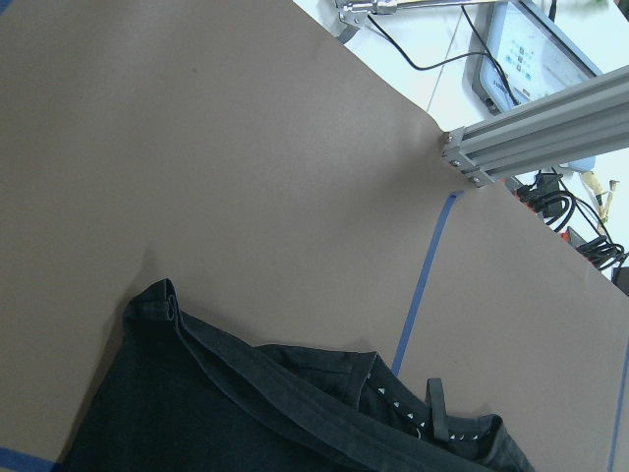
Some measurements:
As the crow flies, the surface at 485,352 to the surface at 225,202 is 321 mm.
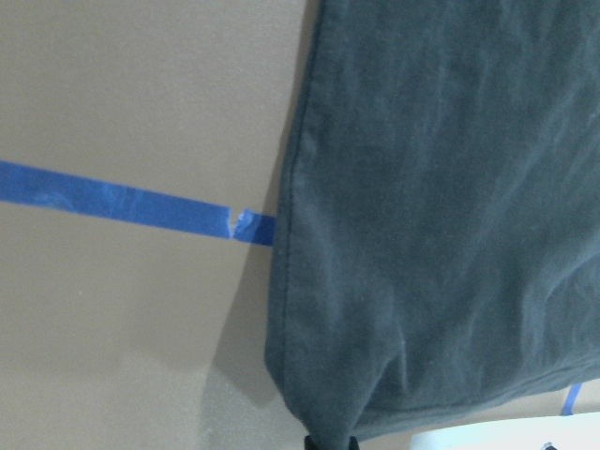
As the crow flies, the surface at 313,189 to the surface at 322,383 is 66 mm.
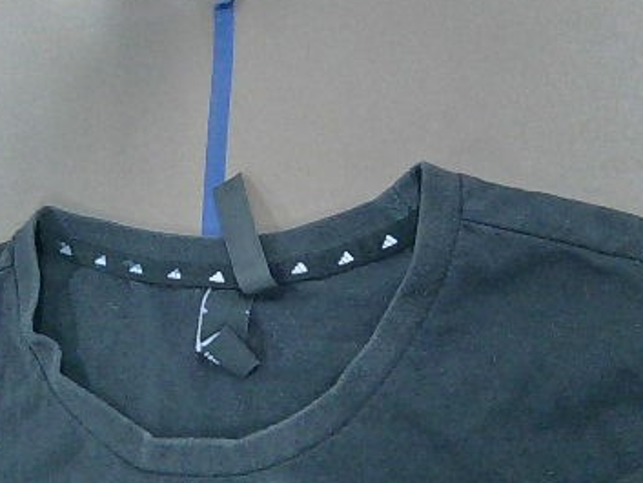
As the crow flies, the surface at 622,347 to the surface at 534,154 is 82 mm.
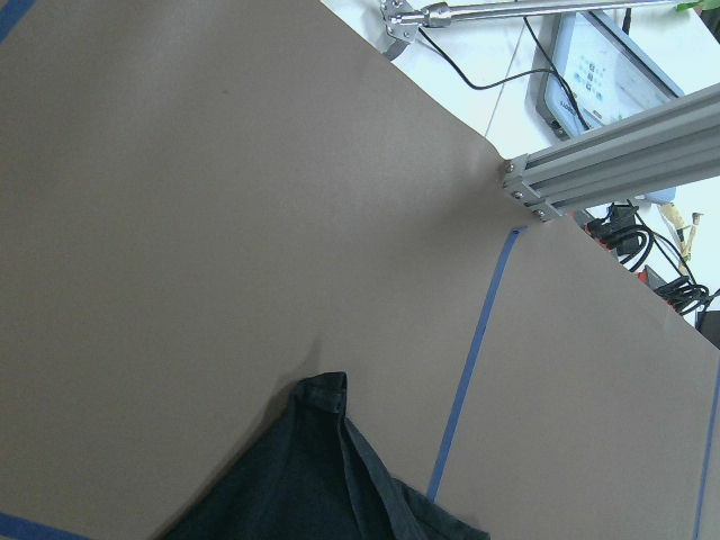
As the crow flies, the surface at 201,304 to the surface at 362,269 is 125 mm.
